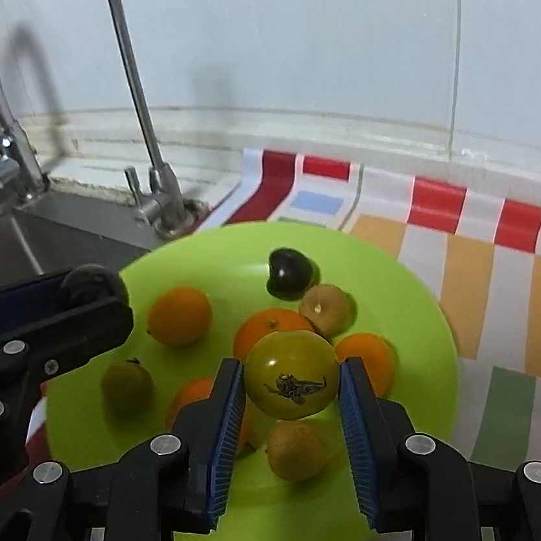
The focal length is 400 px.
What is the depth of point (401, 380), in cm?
18.4
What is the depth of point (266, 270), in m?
0.257
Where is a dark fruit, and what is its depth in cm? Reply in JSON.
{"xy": [294, 270], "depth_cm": 23.0}
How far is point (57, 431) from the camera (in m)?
0.167
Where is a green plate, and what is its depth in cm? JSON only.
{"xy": [276, 528], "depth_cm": 13.5}
